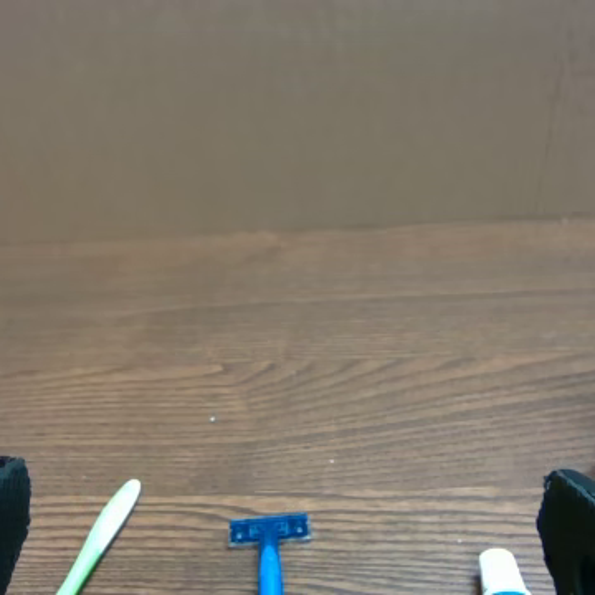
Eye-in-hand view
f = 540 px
Query: If the blue razor seen at (286, 528) and the green toothbrush seen at (113, 514) traded places, would the green toothbrush seen at (113, 514) end up to the left or right of the blue razor seen at (286, 528)?
A: left
B: right
Result: B
Query: After a horizontal flip of the picture, which one should I tell a viewer is the leftmost, the green toothbrush seen at (113, 514) or the blue razor seen at (286, 528)?
A: the green toothbrush
B: the blue razor
Result: B
